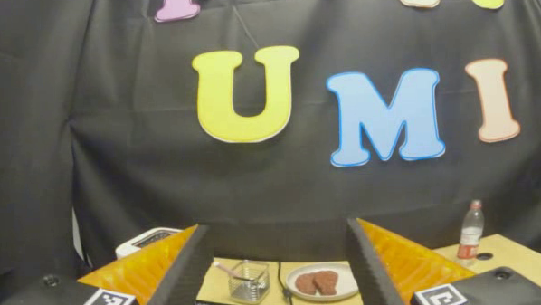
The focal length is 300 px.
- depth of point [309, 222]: 86.4 cm
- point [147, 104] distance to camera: 92.9 cm
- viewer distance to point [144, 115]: 92.8 cm
